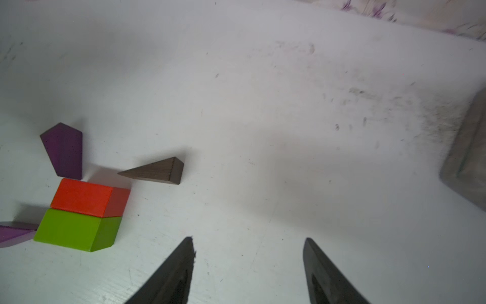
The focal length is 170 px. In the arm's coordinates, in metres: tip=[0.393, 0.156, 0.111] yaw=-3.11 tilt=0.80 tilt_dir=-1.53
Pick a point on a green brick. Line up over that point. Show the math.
Green brick: pixel (68, 229)
Where the gripper would land: (246, 231)
Offset right in the picture: about -0.181 m
Offset up in the picture: about 0.002 m
Picture right, in the arm's axes = (cos(yaw), sin(yaw)) = (cos(-3.11), sin(-3.11)) = (-1.000, -0.032)
Picture up, in the arm's axes = (-sin(yaw), cos(yaw)) = (0.032, -1.000)
Move = offset right * picture right + offset up * picture up = -0.181 * (-1.000, -0.032) + 0.002 * (0.032, -1.000) = (0.181, 0.004) m
New position = tip + move = (0.393, 0.156) + (0.181, 0.004) = (0.574, 0.160) m
Distance to move = sqrt(0.181^2 + 0.004^2) = 0.181 m
Already lined up (within 0.02 m)? 0.181 >= 0.02, so no
